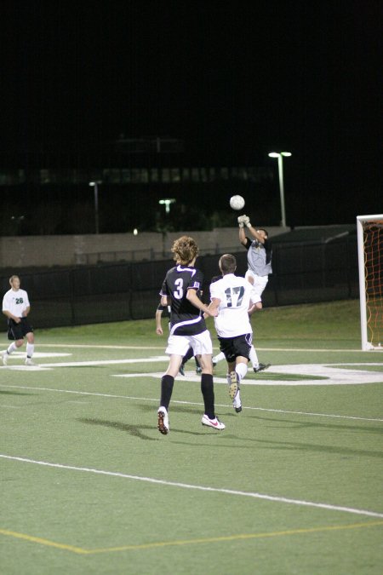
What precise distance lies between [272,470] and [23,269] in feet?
226

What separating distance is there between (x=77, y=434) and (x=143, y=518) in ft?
14.8

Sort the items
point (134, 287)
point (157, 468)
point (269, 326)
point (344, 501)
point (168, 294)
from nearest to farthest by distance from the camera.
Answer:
point (344, 501)
point (157, 468)
point (168, 294)
point (269, 326)
point (134, 287)

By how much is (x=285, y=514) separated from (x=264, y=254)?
11237 mm

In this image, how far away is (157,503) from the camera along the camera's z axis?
26.8ft

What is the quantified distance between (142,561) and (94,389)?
1066cm

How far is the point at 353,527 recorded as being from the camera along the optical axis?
716 cm

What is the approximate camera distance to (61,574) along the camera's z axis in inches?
242

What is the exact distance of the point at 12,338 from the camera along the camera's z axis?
866 inches

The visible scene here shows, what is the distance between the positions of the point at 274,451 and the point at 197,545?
3.86m

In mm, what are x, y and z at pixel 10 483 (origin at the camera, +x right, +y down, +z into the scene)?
(-1519, 1644, 9125)

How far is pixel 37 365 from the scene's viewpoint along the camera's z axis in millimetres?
22125

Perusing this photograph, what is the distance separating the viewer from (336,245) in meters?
39.1

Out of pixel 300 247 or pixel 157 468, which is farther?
pixel 300 247

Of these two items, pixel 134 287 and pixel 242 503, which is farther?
pixel 134 287

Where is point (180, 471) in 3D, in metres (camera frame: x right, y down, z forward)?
(-0.09, 1.61, 9.53)

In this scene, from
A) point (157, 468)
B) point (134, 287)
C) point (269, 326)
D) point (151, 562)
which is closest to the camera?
point (151, 562)

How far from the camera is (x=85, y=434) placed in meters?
12.1

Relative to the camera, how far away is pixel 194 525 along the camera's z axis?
7.36 m

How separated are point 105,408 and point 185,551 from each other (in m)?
7.95

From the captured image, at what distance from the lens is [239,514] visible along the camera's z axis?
7688 millimetres

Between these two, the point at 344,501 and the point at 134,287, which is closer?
the point at 344,501

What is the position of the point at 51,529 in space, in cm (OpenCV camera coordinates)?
(-94, 163, 732)
